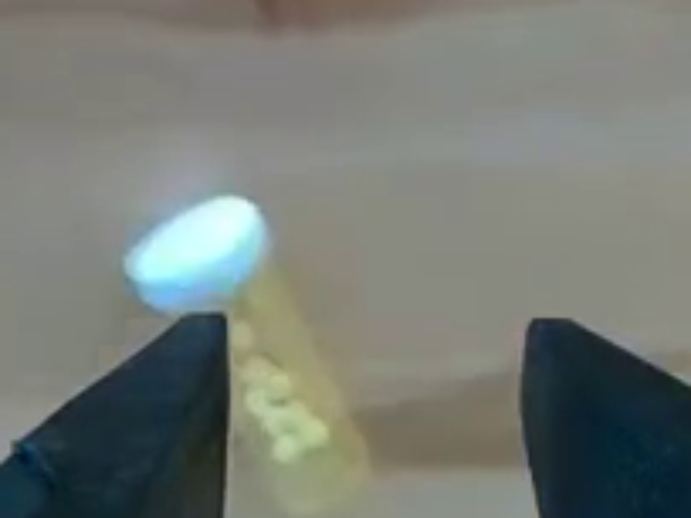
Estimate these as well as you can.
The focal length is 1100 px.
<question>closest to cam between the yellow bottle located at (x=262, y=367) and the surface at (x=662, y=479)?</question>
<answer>the surface at (x=662, y=479)</answer>
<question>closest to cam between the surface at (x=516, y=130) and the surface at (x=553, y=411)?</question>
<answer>the surface at (x=553, y=411)</answer>
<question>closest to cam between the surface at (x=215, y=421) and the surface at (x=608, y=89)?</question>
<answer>the surface at (x=215, y=421)</answer>
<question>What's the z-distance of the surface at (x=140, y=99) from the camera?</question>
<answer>roughly 21.9 cm</answer>
